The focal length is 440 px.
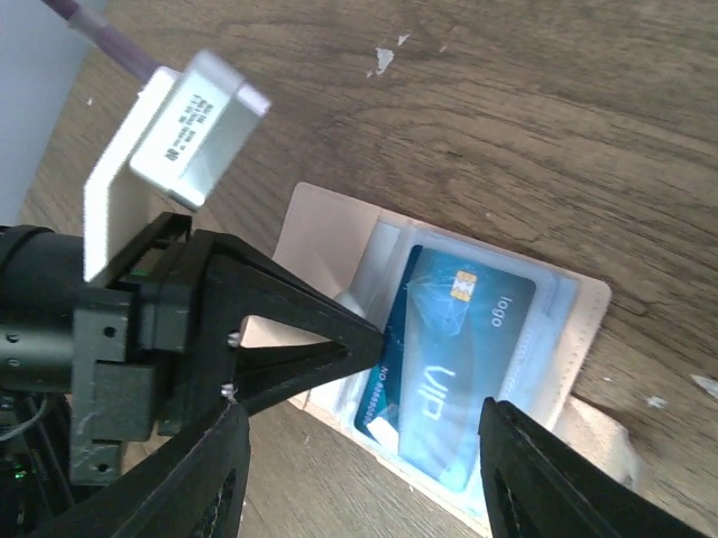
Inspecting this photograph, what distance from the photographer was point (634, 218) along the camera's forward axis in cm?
15.3

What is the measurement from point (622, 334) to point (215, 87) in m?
0.153

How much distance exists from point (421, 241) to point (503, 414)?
10.9cm

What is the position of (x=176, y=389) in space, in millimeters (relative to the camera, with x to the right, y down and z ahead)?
(-62, 42, 151)

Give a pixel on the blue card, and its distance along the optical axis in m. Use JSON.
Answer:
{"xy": [472, 346], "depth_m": 0.168}

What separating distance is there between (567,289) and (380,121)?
0.121 m

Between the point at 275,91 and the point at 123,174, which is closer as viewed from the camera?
the point at 123,174

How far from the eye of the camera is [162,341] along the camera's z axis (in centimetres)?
12.4

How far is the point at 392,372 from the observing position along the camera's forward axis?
0.186m

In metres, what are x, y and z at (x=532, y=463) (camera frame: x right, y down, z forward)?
(0.029, 0.032, 0.071)

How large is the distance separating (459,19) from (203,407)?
0.201m

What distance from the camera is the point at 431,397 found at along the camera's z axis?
0.175 meters

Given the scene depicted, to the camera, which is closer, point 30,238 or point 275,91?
point 30,238

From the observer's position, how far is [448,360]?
0.568 ft

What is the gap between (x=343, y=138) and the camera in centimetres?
23.1

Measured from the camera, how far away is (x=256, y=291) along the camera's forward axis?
14.9 centimetres

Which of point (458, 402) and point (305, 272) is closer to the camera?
point (458, 402)

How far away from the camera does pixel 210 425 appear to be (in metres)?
0.080
